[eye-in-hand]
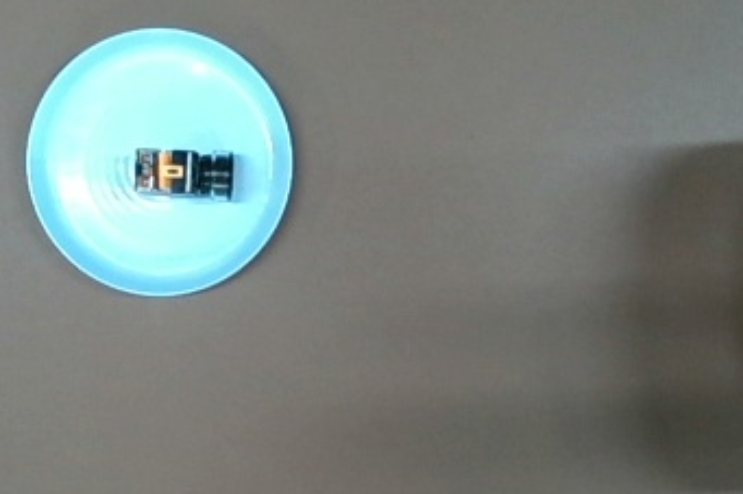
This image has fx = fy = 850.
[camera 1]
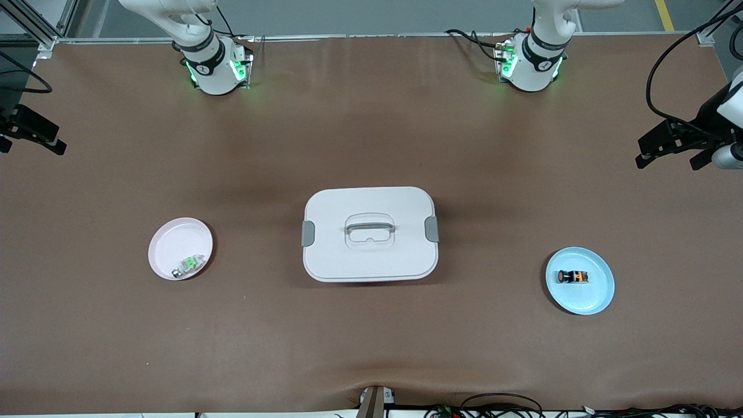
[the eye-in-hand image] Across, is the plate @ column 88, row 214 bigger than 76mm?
yes
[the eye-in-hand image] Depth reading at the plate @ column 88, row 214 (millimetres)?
approximately 601mm
